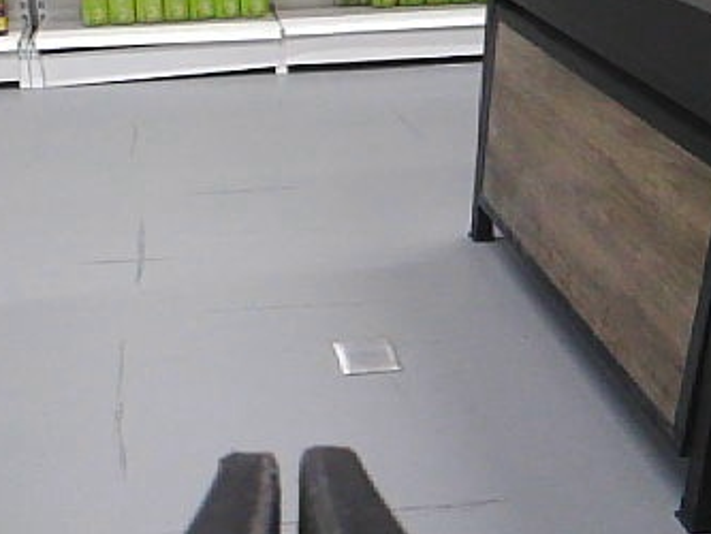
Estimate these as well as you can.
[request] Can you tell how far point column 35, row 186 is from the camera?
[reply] Approx. 115.3 in
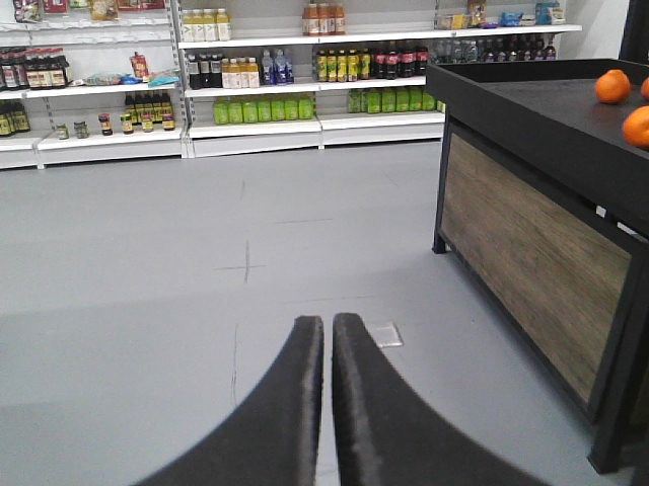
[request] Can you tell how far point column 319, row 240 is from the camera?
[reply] Approx. 90.6 in
